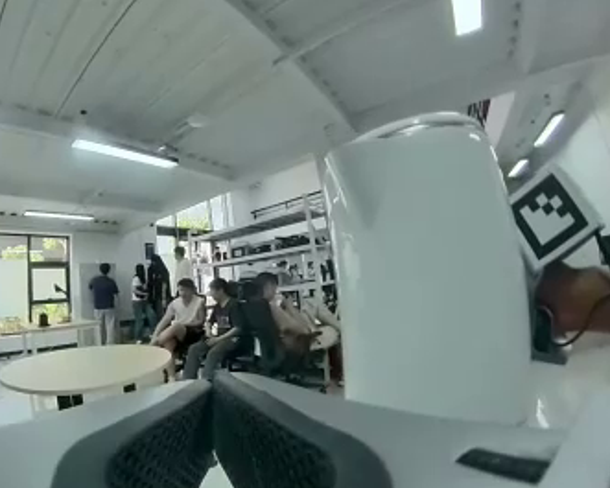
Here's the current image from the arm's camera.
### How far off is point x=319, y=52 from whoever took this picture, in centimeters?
209 cm

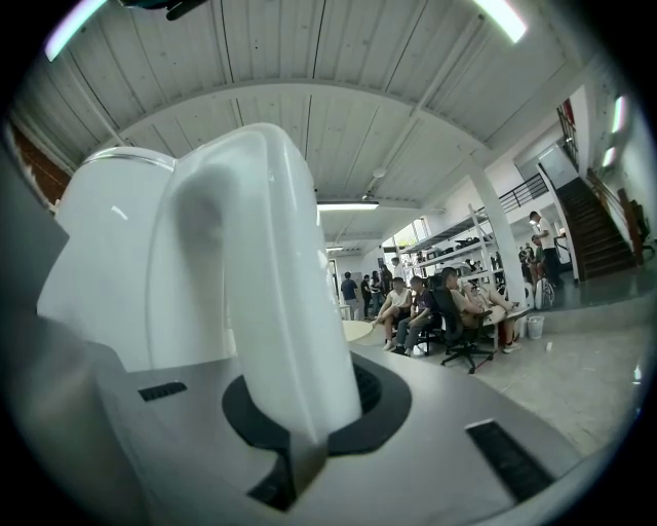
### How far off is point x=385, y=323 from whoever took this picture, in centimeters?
246 cm

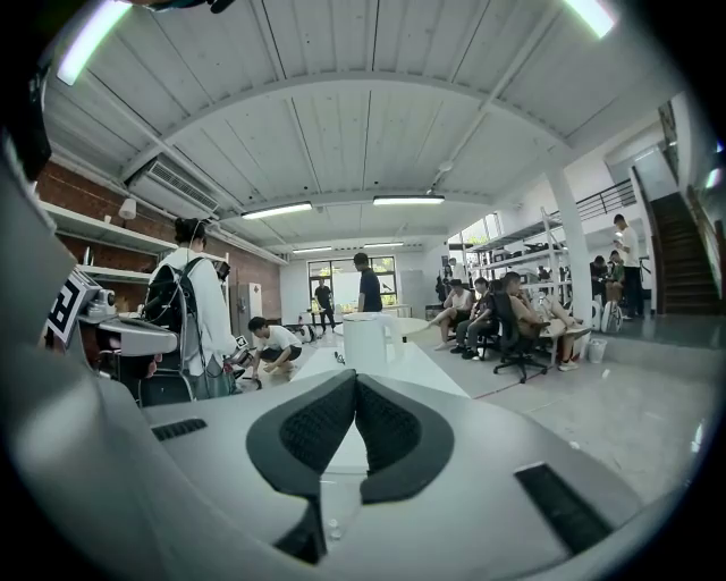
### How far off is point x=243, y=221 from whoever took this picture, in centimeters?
306 cm

